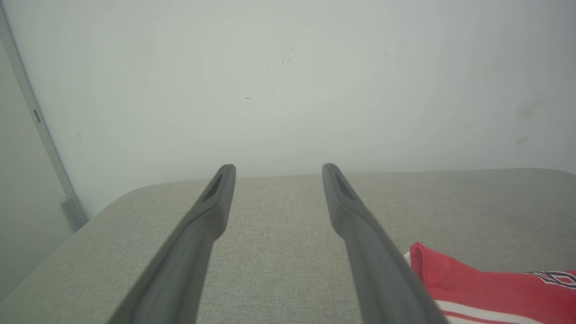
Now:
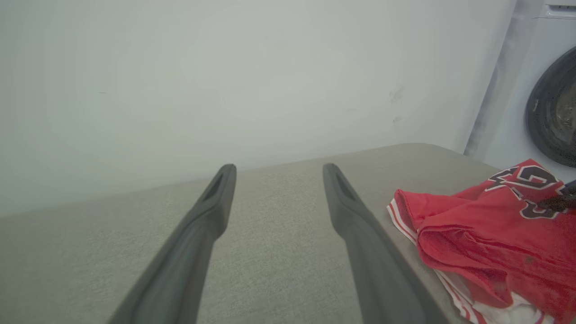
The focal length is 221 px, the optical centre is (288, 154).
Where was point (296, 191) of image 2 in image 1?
[413, 196]
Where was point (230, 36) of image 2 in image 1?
[353, 51]
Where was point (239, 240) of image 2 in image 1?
hidden
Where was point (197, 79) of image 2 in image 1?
[320, 88]
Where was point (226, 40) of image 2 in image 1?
[349, 54]
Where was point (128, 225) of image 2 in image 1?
[273, 200]
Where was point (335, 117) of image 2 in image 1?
[447, 128]
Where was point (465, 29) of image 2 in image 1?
out of view
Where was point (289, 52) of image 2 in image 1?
[407, 63]
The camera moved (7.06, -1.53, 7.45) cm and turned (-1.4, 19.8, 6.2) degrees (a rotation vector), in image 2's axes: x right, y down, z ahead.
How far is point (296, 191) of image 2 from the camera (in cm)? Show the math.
Same point in image 1: (413, 196)
Lens distortion: small
Without the rotation = (413, 196) rotated by (1.4, -19.8, -6.2) degrees = (329, 178)
Parallax in x = 329 − 296 = 33 px
Pixels from centre = 329 − 288 = 41 px
Depth = (focal length × move right − pixels from centre × move ahead) ÷ parallax = (221 × 7.06 − 41 × 7.45) ÷ 33 = (1560.26 − 305.45) ÷ 33 = 1254.81 ÷ 33 = 38.0 cm
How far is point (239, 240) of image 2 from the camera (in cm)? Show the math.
Same point in image 1: hidden, so can't triangulate
Depth ≈ 28.0 cm
